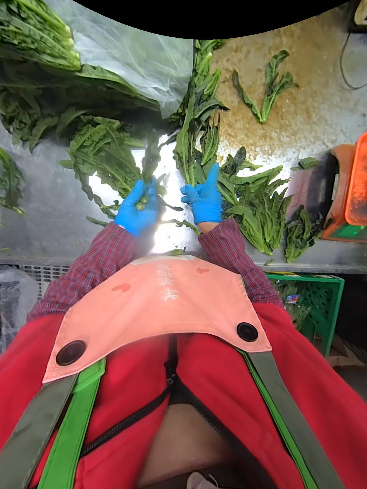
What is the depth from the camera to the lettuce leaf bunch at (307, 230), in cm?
50.9
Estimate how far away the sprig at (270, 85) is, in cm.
46.2
